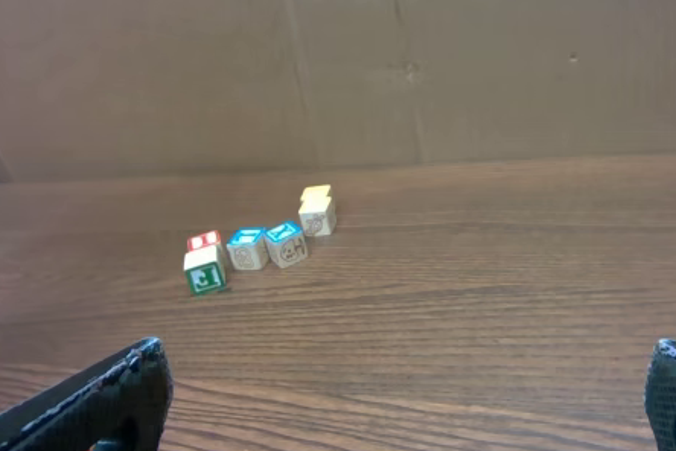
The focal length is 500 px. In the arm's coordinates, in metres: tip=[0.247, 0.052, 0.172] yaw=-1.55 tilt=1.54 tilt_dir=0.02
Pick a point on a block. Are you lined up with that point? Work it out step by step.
Block: pixel (285, 235)
Spot straight below the gripper: below the picture
Error right in the picture ~ -0.140 m
Error up in the picture ~ 0.331 m
Picture right, in the arm's axes = (cos(yaw), sin(yaw)) = (cos(-1.55), sin(-1.55)) = (0.021, -1.000)
Picture up, in the arm's axes = (-sin(yaw), cos(yaw)) = (1.000, 0.021)
Move = error right * picture right + error up * picture up = -0.140 * (0.021, -1.000) + 0.331 * (1.000, 0.021) = (0.328, 0.147) m
Goal = tip + move = (0.247, 0.052) + (0.328, 0.147) = (0.575, 0.199) m
Distance to move = sqrt(0.328**2 + 0.147**2) = 0.359 m
Lined up (within 0.02 m)? 0.359 >= 0.02, so no
